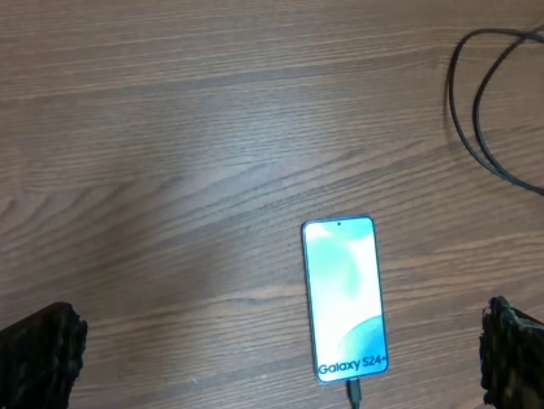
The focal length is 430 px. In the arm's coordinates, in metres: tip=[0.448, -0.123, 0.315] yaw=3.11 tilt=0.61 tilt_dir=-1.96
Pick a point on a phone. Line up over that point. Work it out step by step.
Phone: pixel (339, 239)
Spot straight below the gripper: (206, 244)
Error right in the image ~ 0.130 m
Error up in the image ~ 0.005 m
Image right, in the arm's axes = (cos(yaw), sin(yaw)) = (cos(3.11), sin(3.11)) = (-1.000, 0.032)
Image up, in the arm's axes = (-sin(yaw), cos(yaw)) = (-0.032, -1.000)
Move = error right * image right + error up * image up = 0.130 * (-1.000, 0.032) + 0.005 * (-0.032, -1.000) = (-0.130, -0.001) m
New position = tip + move = (0.448, -0.123) + (-0.130, -0.001) = (0.318, -0.124) m
Distance to move = sqrt((-0.130)**2 + (-0.001)**2) = 0.130 m
Already lined up (within 0.02 m)? 0.130 >= 0.02, so no
